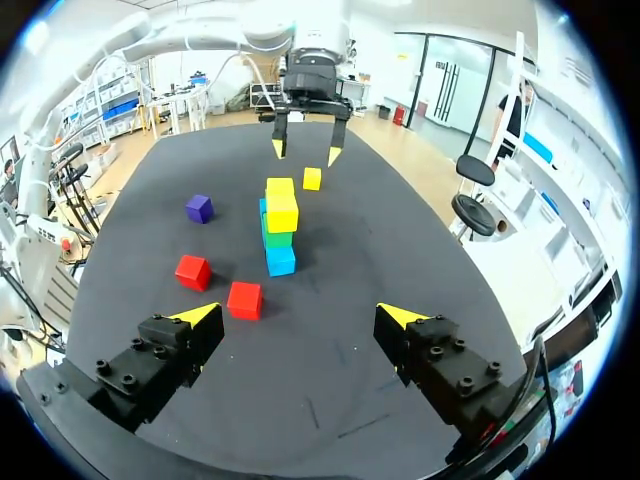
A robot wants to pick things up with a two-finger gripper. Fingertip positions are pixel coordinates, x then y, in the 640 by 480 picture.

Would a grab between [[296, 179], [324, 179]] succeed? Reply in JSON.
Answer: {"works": true}

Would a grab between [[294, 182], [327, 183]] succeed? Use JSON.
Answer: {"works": true}

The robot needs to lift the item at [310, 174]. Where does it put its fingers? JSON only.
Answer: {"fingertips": [[298, 181], [324, 182]]}

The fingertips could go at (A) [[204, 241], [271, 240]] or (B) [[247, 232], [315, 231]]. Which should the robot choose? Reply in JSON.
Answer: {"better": "B", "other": "slips"}

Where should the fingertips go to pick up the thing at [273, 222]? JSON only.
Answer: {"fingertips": [[257, 220], [303, 218]]}

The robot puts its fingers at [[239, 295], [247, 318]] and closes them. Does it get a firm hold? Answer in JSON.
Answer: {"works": false, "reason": "too_narrow"}

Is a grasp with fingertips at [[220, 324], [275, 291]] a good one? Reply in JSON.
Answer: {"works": true}

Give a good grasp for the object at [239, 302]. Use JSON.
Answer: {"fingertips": [[225, 302], [271, 308]]}

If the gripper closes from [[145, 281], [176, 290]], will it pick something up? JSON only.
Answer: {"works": false, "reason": "finger_hits_object"}

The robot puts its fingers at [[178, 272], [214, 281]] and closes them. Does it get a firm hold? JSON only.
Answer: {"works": true}

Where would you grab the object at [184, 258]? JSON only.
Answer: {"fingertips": [[184, 301], [203, 255]]}

